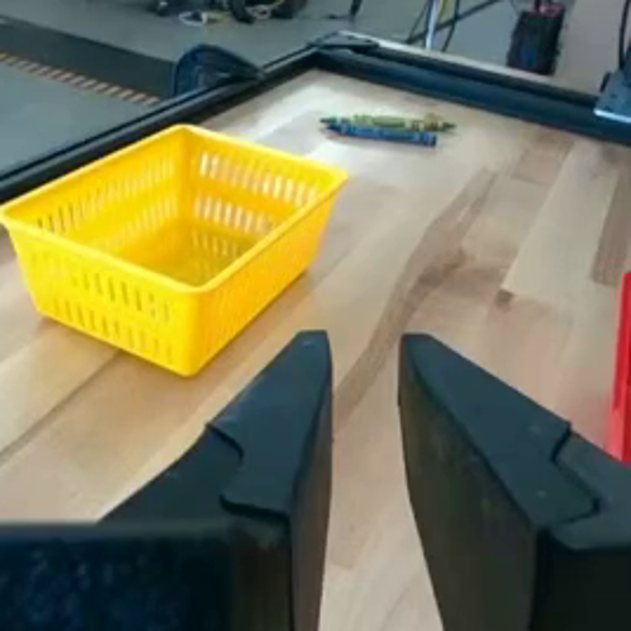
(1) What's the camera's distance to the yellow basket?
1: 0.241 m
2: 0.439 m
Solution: 2
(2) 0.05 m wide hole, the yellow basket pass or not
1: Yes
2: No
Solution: 2
